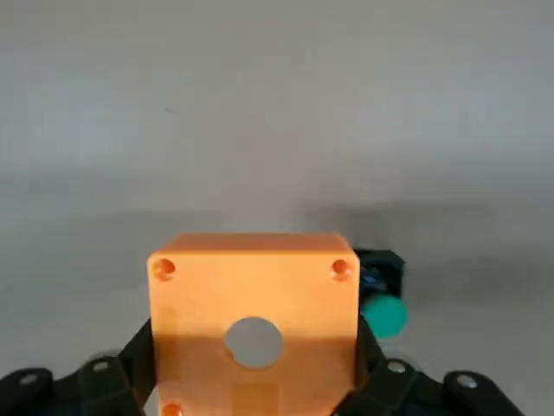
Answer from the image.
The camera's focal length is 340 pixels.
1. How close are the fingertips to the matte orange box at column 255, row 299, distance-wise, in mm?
About 40 mm
